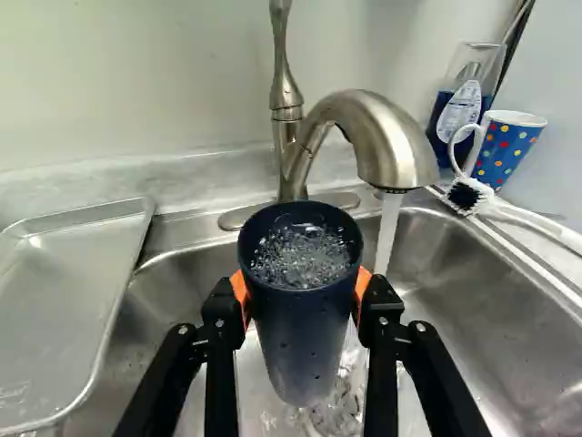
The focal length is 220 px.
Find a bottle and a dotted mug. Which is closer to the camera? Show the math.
Bottle: pixel (466, 95), depth ≈ 38.3 cm
Dotted mug: pixel (506, 134), depth ≈ 34.3 cm
Compare the depths: 34.3 < 38.3
Answer: dotted mug
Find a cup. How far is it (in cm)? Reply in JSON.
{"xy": [302, 381], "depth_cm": 15.2}
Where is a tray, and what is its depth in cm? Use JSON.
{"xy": [67, 263], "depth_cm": 31.1}
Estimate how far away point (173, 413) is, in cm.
9.7
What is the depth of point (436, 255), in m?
0.423
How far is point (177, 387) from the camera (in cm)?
10.4
